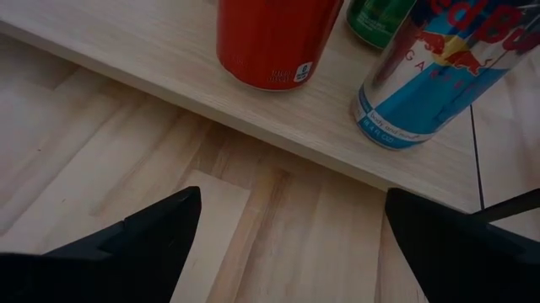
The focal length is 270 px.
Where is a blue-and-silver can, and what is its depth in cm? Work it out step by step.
Location: (422, 80)
Endpoints: (407, 15), (477, 97)
Span in pixels = sqrt((477 - 407)**2 + (97 - 15)**2) = 108 px
True span ~ 5.0 cm
Depth = focal length * true span / span in pixels = 270 * 5.0 / 108 = 12.5 cm
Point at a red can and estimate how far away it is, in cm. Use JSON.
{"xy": [274, 42], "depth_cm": 13.5}
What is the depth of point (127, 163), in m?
0.178
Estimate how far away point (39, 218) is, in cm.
15.0
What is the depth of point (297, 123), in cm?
16.5
